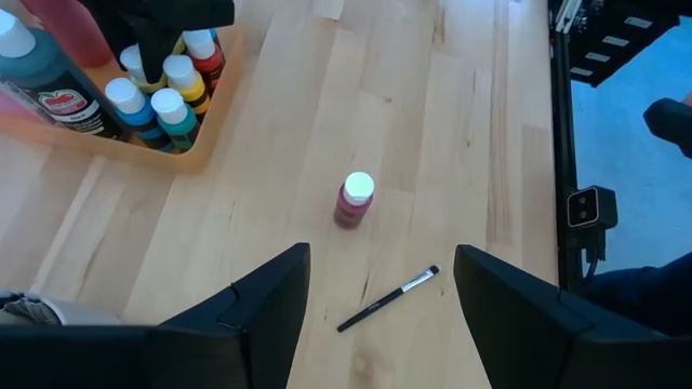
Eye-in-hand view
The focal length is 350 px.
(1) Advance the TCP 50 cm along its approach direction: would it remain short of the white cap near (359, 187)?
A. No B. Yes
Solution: A
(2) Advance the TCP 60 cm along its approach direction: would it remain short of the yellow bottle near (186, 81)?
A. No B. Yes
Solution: A
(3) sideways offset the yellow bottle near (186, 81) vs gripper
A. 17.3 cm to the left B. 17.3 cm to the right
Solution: A
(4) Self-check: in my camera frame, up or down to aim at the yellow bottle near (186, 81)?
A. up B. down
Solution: A
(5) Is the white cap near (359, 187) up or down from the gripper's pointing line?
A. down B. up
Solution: A
